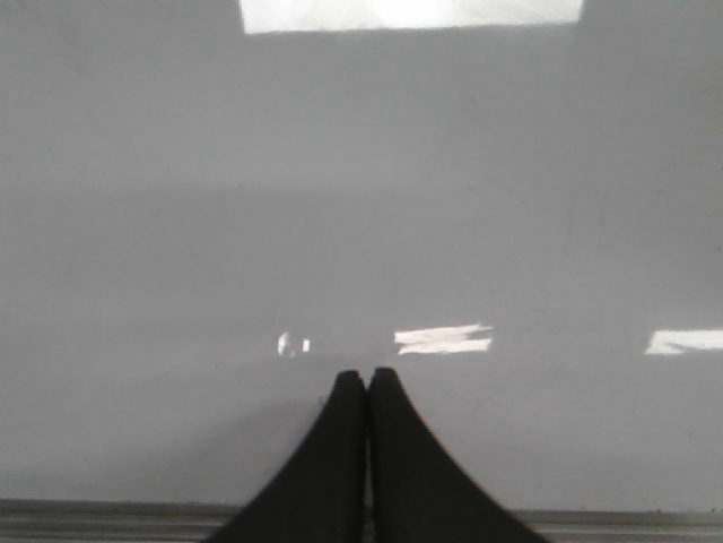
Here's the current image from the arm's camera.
**Distance of the spot at (496, 308) from the lens? In meters, please. Leave out the unit.**
0.153

**Distance of the spot at (351, 42) from the lens? In meters, please. Leave out the unit.**
0.156

**Distance of the spot at (324, 49) from the lens? In meters, please. Leave out the unit.**
0.155

